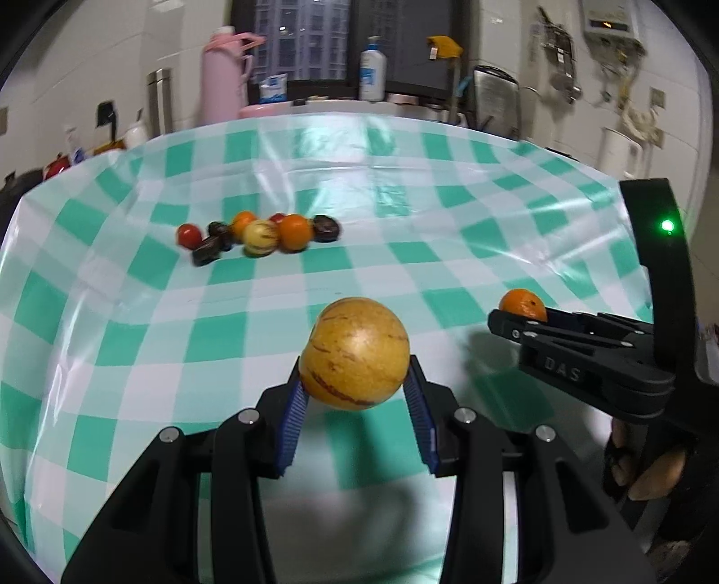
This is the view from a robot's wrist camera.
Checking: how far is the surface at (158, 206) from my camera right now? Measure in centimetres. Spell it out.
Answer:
Thirty-two centimetres
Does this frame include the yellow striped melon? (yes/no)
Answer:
Yes
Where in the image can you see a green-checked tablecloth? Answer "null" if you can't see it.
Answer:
(403, 252)
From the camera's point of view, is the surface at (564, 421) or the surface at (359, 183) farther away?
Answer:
The surface at (359, 183)
